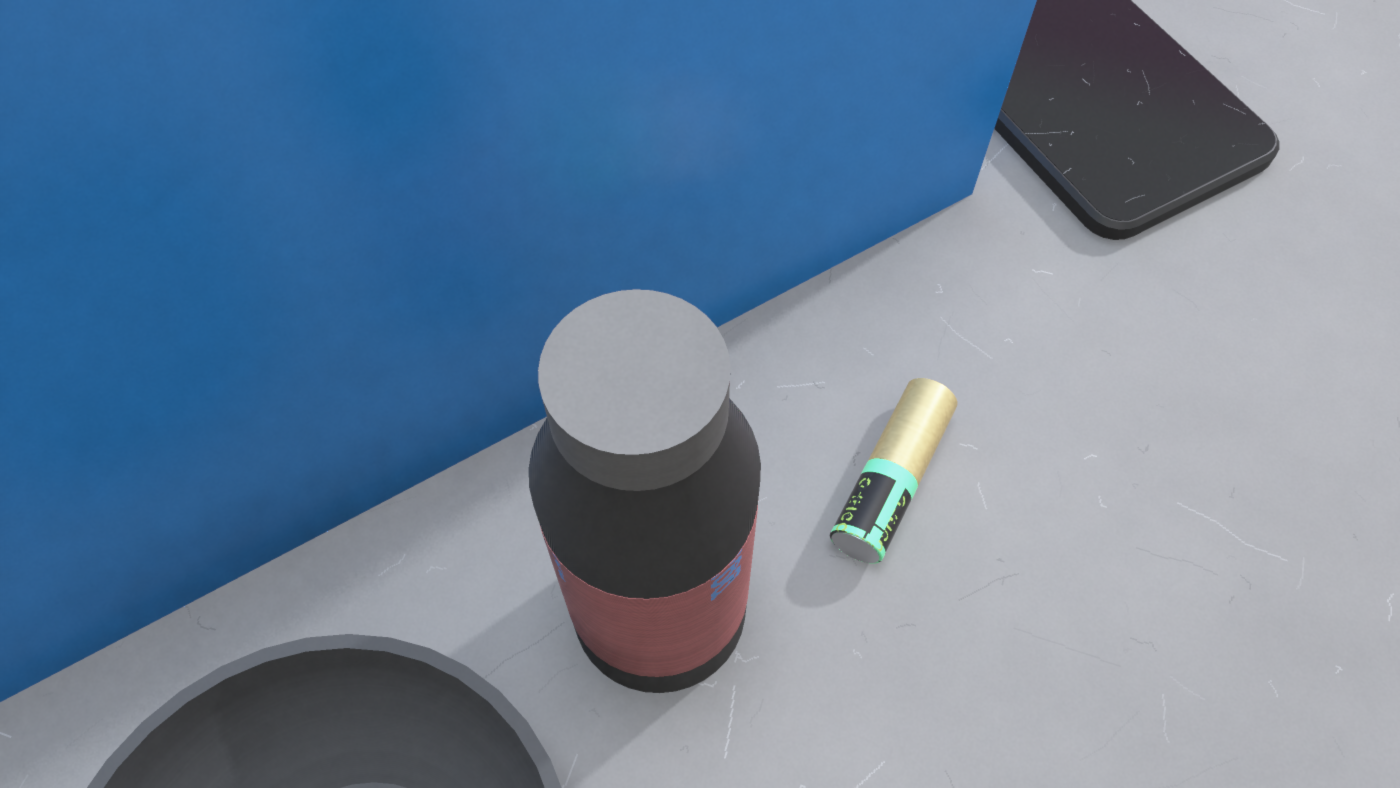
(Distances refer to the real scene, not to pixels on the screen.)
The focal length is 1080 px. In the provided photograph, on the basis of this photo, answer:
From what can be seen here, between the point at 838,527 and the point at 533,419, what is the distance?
3.44 inches

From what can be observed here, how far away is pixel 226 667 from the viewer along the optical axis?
0.22 metres

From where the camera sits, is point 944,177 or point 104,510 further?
point 944,177

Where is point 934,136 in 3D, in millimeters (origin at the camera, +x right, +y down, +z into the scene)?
(64, -70, 293)

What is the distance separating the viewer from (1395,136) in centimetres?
34.5

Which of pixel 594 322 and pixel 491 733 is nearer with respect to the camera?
pixel 594 322

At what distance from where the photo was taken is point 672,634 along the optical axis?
0.718 ft

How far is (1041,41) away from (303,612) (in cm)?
28.4

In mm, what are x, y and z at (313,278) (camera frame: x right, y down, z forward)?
(-74, -22, 206)

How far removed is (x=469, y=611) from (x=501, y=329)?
0.07m

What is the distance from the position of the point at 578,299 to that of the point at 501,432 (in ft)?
0.16

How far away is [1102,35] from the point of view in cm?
35.6

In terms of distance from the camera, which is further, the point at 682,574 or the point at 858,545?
the point at 858,545

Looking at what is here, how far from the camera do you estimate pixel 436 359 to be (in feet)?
0.81

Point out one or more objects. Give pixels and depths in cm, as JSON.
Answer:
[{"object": "battery", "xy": [894, 471], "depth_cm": 27.1}]

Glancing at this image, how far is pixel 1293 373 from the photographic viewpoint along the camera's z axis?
302 millimetres

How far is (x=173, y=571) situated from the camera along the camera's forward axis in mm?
255

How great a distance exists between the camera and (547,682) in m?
0.26
